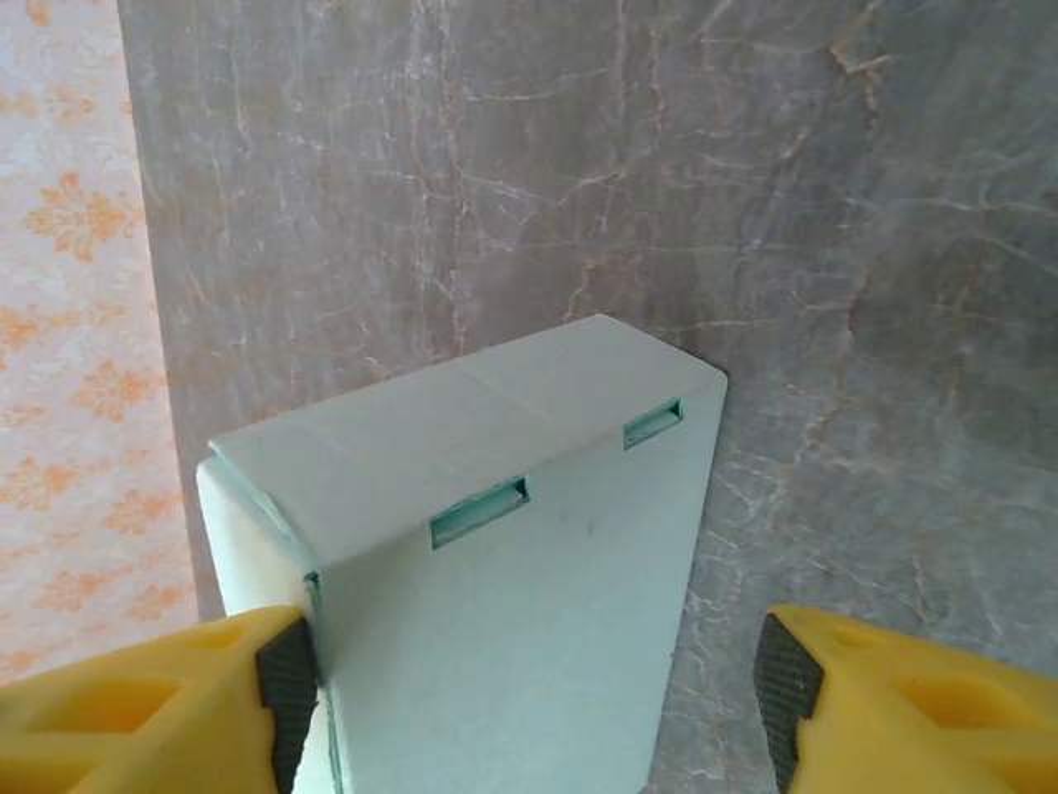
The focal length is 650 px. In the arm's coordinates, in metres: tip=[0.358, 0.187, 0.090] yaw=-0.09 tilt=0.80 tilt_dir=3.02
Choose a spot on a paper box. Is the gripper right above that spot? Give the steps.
Paper box: pixel (480, 520)
Where the gripper would land: (789, 448)
Error right in the picture: about -0.019 m
Error up in the picture: about 0.008 m (measured in the arm's xy plane; from this camera angle, the point appears below the landing spot)
Picture right, in the arm's axes = (cos(yaw), sin(yaw)) = (cos(-0.09), sin(-0.09)) = (0.996, -0.090)
Picture up, in the arm's axes = (-sin(yaw), cos(yaw)) = (0.090, 0.996)
Move = error right * picture right + error up * picture up = -0.019 * (0.996, -0.090) + 0.008 * (0.090, 0.996) = (-0.018, 0.010) m
Target = tip + move = (0.358, 0.187) + (-0.018, 0.010) = (0.340, 0.197) m
Length of the move = sqrt((-0.018)^2 + 0.010^2) = 0.021 m
Lined up (within 0.02 m)? 0.021 >= 0.02, so no
